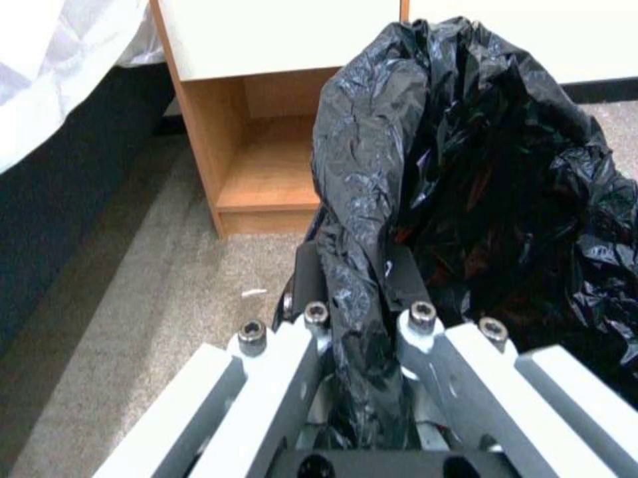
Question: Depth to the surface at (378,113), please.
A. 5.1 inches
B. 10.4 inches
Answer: A. 5.1 inches

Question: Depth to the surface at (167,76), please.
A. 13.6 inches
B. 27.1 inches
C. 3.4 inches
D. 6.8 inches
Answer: B. 27.1 inches

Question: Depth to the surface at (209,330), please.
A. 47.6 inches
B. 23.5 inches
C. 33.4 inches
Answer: B. 23.5 inches

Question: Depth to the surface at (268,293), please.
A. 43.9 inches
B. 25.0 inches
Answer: B. 25.0 inches

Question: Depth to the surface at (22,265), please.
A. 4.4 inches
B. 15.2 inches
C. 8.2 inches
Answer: B. 15.2 inches

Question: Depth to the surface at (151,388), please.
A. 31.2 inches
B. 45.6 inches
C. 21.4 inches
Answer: C. 21.4 inches

